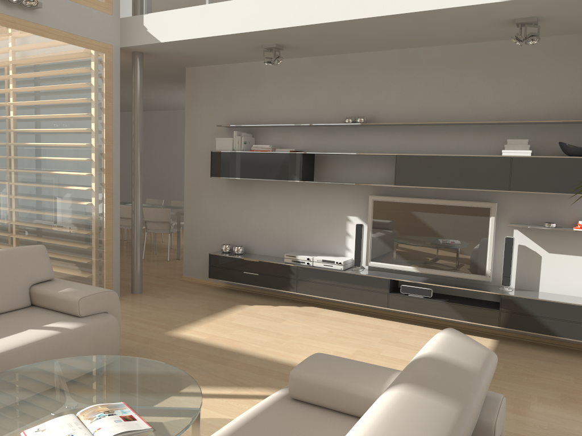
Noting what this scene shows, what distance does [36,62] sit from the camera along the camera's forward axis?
14.8 feet

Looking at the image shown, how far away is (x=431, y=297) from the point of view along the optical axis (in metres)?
4.81

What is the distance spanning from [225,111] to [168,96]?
11.4ft

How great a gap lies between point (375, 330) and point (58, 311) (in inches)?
108

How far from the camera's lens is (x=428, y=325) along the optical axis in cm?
494

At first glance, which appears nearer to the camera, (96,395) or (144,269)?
(96,395)

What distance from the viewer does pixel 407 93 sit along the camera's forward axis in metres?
4.99

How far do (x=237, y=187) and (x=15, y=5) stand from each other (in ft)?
9.32

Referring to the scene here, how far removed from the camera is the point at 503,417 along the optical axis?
6.92 feet

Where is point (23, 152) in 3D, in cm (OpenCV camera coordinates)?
(-238, -58, 448)

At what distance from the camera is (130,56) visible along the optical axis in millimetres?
5759

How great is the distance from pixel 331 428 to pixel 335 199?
355 centimetres

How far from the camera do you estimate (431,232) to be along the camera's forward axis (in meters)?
4.88

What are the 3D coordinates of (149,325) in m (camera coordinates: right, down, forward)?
(-1.31, 0.99, 4.67)

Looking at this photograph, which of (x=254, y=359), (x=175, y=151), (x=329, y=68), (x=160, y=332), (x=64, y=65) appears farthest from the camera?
(x=175, y=151)

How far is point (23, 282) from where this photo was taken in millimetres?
3609

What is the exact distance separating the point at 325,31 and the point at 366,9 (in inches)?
20.8

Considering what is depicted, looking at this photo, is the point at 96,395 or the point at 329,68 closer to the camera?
the point at 96,395

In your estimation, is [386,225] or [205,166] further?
[205,166]

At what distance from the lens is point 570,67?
4.30m

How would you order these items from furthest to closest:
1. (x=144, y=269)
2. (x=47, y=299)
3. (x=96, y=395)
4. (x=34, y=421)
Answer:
(x=144, y=269)
(x=47, y=299)
(x=96, y=395)
(x=34, y=421)

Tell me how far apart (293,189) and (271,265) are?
0.90 m

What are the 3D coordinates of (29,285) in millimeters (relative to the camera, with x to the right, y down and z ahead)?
(-1894, 488, 3655)
